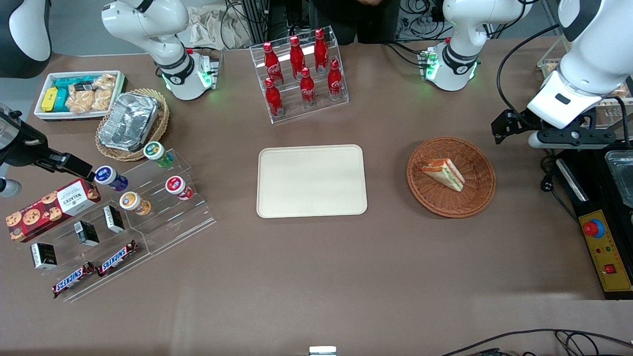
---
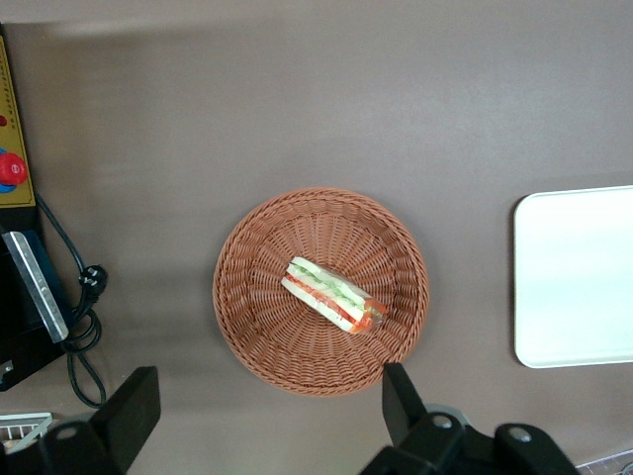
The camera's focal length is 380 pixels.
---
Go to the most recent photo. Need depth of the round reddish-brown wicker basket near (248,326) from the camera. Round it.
56 centimetres

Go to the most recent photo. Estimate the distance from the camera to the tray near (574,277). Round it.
56 centimetres

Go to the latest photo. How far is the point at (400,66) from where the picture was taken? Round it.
53 centimetres

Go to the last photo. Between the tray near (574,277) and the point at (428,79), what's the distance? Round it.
36 centimetres

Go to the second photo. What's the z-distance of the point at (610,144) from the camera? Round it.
54 centimetres

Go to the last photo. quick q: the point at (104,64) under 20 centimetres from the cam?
No

